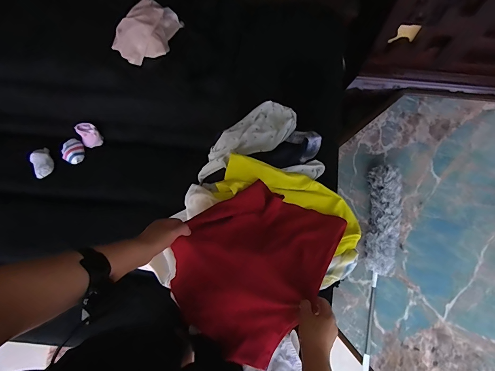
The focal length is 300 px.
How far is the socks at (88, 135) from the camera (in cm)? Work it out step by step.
Endpoints: (81, 122), (97, 147)
Real span ~ 10.0 cm
Span in the image = sqrt((97 - 81)**2 + (147 - 122)**2) = 30 px
Distance from the camera = focal length * real span / span in the image = 300 * 10.0 / 30 = 100.0 cm
